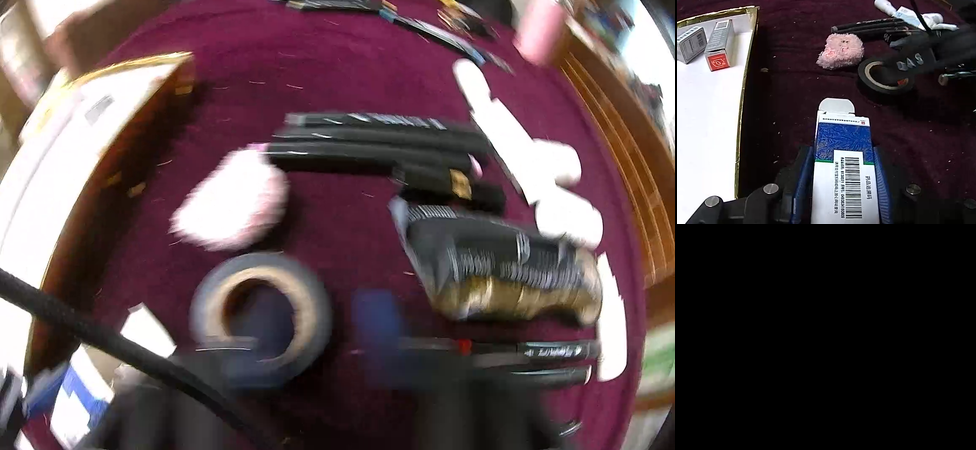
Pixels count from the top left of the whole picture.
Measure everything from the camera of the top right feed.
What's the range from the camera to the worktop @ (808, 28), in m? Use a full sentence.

Relative to the camera, the worktop @ (808, 28) sits at a depth of 0.29 m.

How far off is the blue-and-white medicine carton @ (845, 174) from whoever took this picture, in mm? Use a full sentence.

From the viewpoint of this photo, the blue-and-white medicine carton @ (845, 174) is 97 mm away.

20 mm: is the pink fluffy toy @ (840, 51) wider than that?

yes

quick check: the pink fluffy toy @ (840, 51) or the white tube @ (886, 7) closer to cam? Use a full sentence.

Comparing the pink fluffy toy @ (840, 51) with the white tube @ (886, 7), the nearer to the camera is the pink fluffy toy.

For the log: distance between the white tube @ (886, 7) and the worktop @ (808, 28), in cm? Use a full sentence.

distance from the white tube @ (886, 7) to the worktop @ (808, 28) is roughly 18 cm

